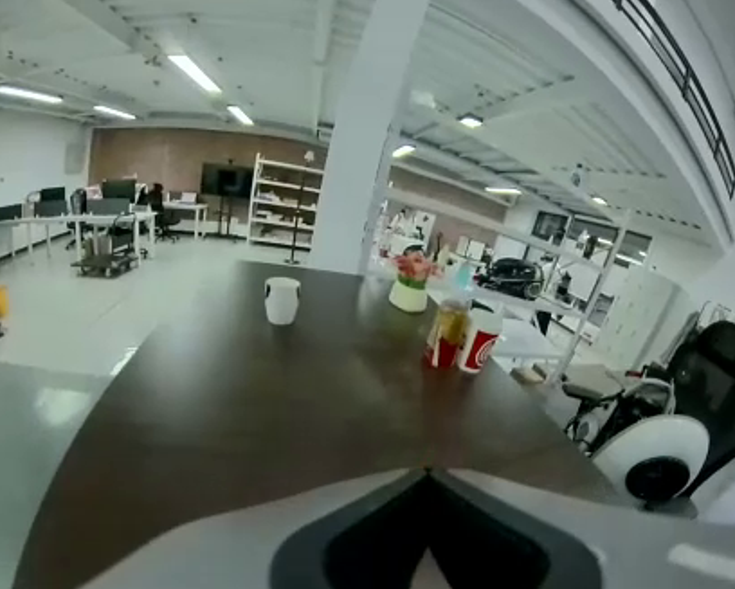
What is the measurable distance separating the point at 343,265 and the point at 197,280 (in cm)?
60.3

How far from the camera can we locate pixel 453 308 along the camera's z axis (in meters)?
0.519

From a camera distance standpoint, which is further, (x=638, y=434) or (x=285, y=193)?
(x=285, y=193)

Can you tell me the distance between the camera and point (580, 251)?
5.662 ft

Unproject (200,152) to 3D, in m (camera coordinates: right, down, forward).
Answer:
(-3.442, -2.935, 5.160)

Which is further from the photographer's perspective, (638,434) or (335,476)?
(638,434)

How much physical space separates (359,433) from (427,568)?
199mm

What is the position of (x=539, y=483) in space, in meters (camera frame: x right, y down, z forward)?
(0.244, 0.276, 0.284)

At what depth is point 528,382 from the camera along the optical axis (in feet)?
6.860

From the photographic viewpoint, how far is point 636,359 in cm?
297.7

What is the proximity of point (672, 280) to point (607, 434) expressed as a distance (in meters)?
4.829

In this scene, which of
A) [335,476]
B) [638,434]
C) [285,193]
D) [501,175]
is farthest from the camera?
[285,193]

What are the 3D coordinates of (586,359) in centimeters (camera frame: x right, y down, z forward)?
(349.9, 95.8, 339.2)

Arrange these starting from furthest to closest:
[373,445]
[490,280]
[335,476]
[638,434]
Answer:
[490,280] → [638,434] → [373,445] → [335,476]

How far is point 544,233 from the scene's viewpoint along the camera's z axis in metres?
4.522

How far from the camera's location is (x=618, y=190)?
3093mm

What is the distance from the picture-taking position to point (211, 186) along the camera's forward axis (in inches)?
212.42

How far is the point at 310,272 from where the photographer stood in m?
1.048

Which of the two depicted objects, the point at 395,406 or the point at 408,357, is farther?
the point at 408,357

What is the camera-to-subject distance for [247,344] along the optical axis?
1.696 ft

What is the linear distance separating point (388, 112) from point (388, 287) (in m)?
0.722

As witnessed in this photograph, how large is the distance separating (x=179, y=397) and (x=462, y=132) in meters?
1.464

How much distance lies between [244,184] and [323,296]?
5730mm
